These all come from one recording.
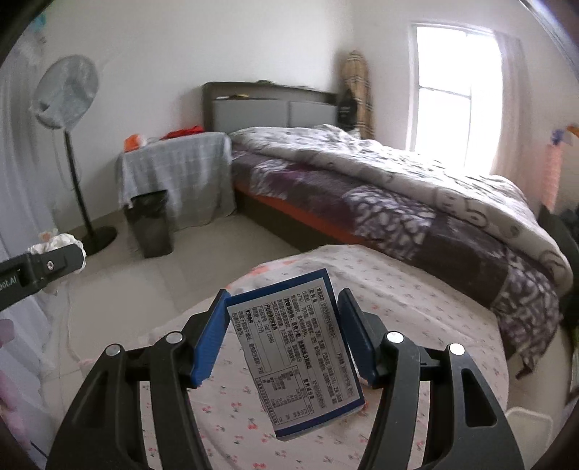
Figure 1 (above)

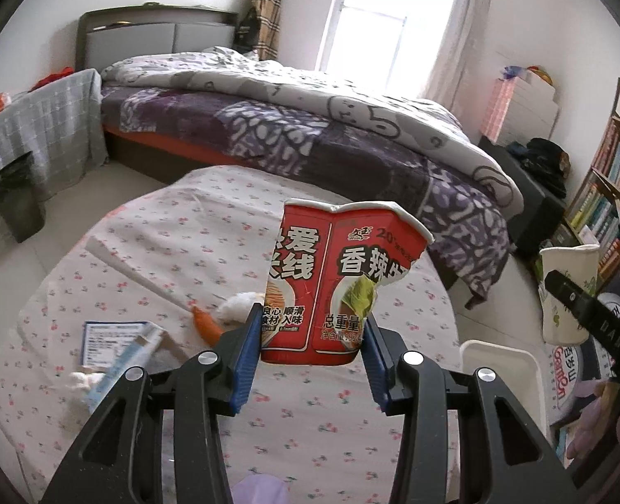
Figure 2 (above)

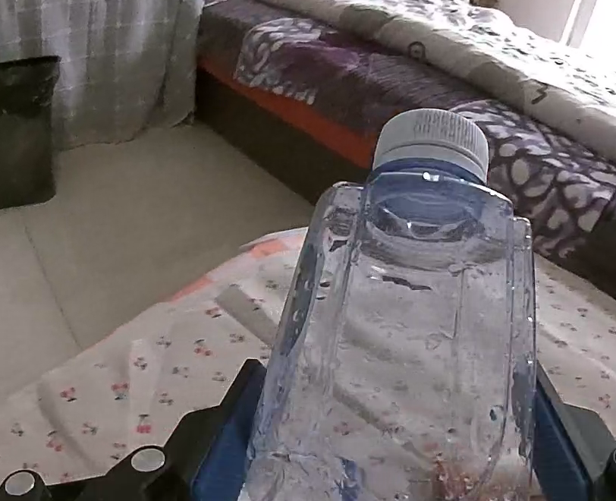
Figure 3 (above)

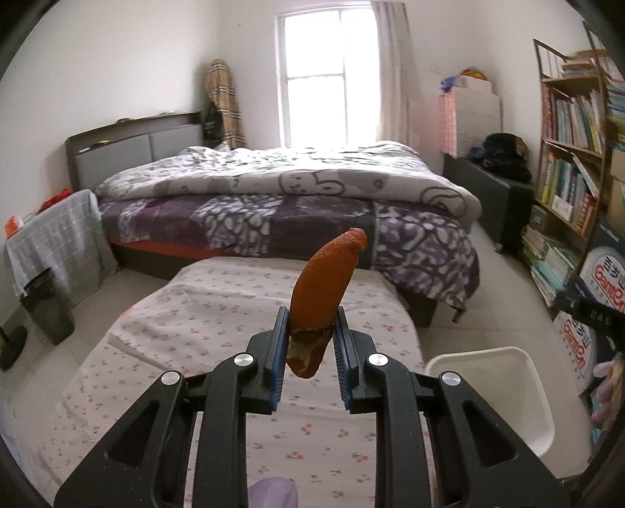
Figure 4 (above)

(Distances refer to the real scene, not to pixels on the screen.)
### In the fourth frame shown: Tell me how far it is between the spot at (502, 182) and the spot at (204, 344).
4.6 ft

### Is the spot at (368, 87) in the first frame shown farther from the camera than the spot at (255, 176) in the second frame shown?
yes

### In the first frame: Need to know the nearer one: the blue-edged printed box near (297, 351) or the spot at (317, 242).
the blue-edged printed box near (297, 351)

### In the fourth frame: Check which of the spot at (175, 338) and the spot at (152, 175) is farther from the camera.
the spot at (152, 175)

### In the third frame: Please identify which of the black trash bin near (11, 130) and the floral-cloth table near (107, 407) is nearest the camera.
the floral-cloth table

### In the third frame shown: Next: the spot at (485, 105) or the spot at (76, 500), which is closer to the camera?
the spot at (76, 500)

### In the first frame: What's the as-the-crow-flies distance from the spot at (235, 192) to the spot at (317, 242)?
2.3 ft

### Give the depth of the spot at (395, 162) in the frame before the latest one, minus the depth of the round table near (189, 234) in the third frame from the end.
-0.7 ft

